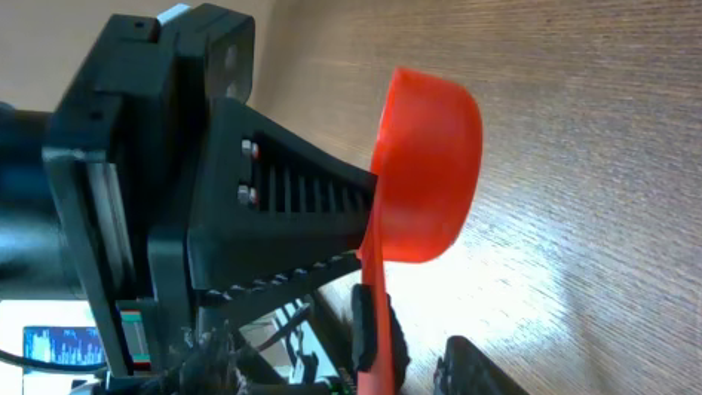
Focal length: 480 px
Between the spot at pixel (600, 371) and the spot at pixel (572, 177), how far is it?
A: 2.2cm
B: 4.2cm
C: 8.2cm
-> C
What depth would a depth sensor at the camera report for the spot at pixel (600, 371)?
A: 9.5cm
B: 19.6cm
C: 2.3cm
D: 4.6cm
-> B
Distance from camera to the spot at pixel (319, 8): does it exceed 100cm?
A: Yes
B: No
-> B
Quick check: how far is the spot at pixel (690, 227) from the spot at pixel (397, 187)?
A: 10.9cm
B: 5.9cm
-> A
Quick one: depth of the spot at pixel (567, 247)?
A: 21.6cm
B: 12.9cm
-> A
